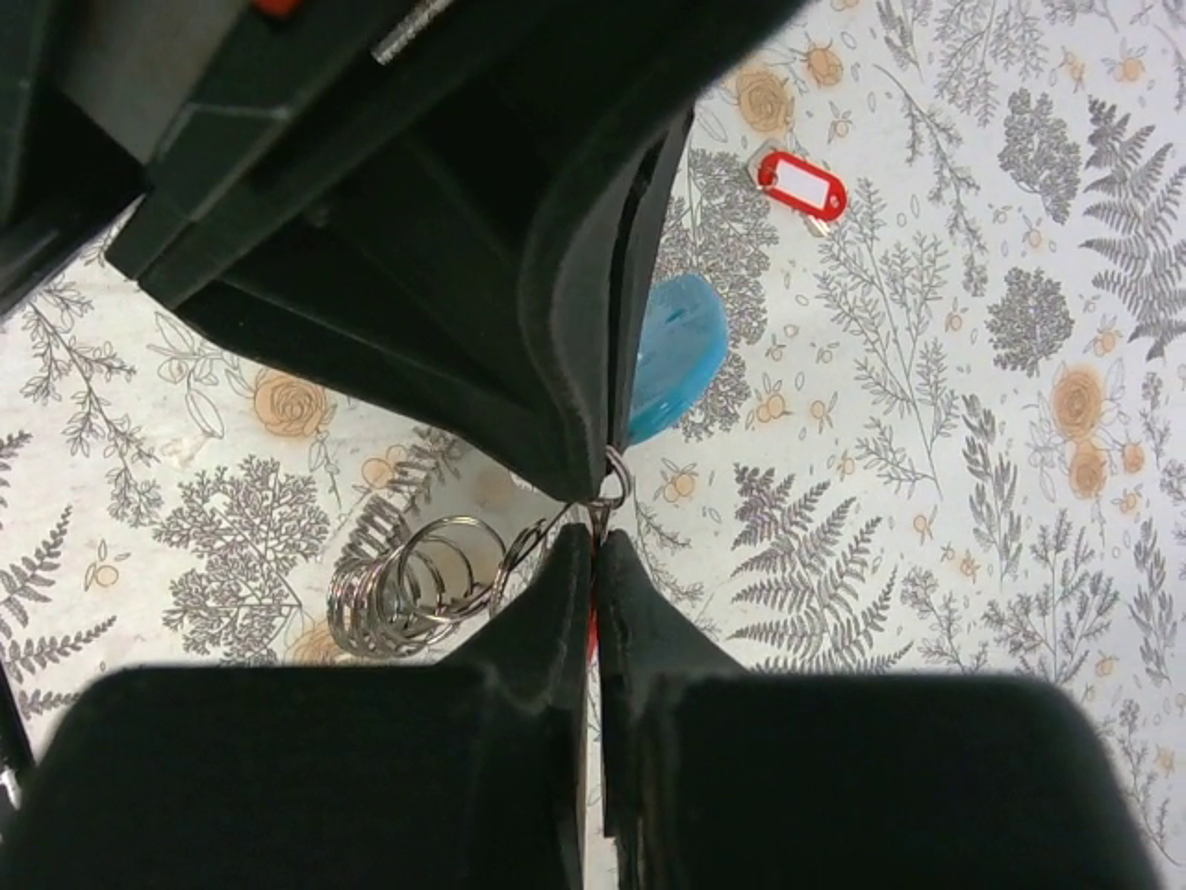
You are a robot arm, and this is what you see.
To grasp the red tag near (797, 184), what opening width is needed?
About 2.2 cm
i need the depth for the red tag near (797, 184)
About 33.9 cm
